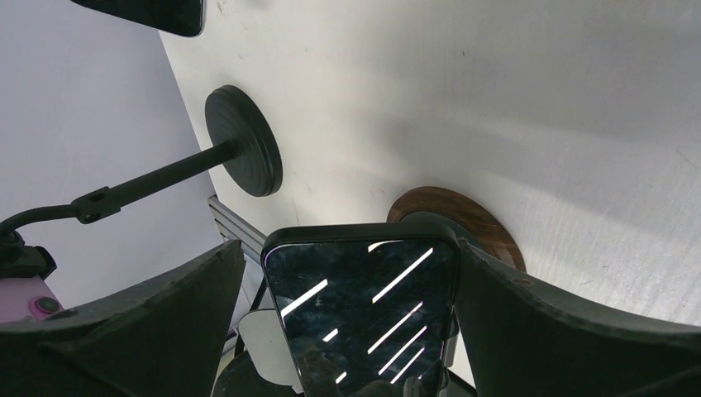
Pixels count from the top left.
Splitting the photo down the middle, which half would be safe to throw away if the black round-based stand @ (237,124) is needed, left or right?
right
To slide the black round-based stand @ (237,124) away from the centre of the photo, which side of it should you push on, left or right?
right
